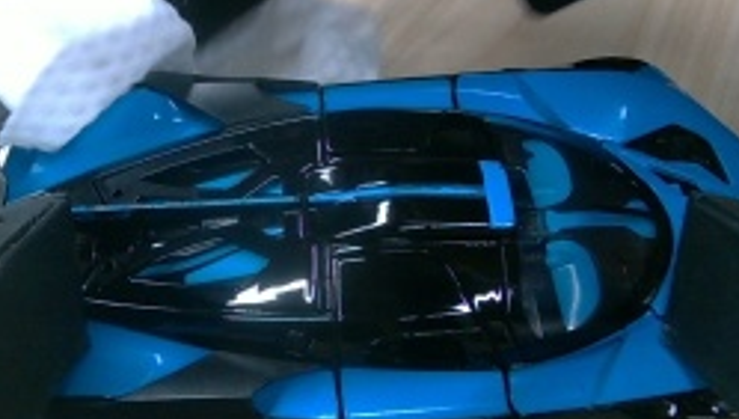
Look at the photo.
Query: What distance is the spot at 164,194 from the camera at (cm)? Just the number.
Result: 9.5
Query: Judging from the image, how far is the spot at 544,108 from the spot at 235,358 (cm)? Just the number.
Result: 6.9
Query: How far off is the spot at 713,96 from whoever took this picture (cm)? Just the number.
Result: 15.7
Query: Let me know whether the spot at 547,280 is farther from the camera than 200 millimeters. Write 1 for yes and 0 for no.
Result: 0
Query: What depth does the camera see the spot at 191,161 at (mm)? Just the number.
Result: 101
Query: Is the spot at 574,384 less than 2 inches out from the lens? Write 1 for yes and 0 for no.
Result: 0
